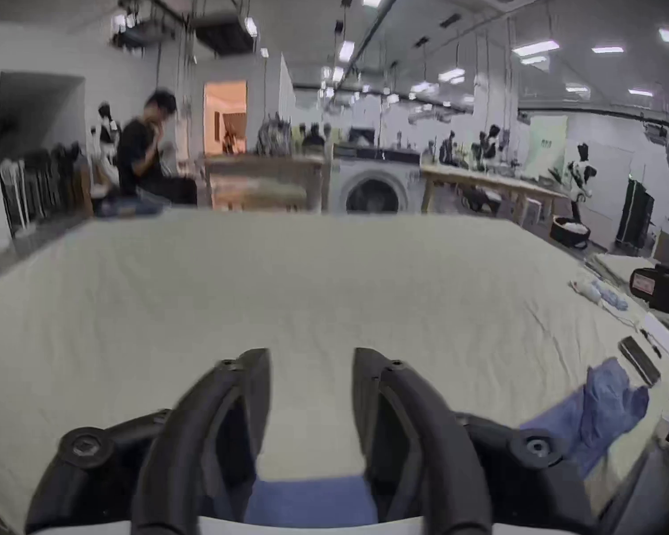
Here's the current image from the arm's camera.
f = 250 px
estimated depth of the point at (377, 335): 1.4 feet.
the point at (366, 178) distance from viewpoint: 5.0 feet.
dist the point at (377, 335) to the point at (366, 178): 4.2 feet.
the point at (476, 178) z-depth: 5.2 feet.
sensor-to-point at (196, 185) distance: 6.1 feet.
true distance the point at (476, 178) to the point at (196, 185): 7.4 feet.
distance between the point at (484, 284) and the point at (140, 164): 6.2 feet.
